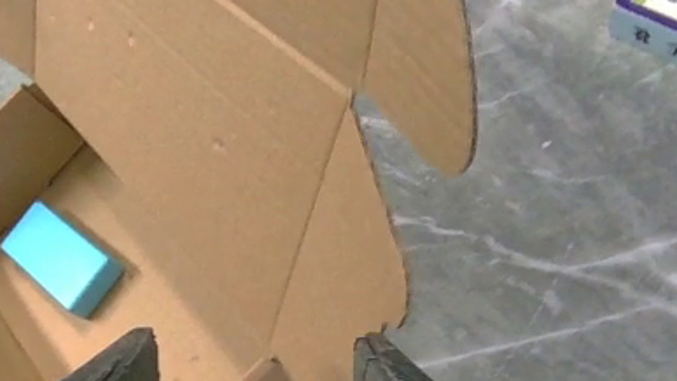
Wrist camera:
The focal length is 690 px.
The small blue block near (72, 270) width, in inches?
1.1 inches
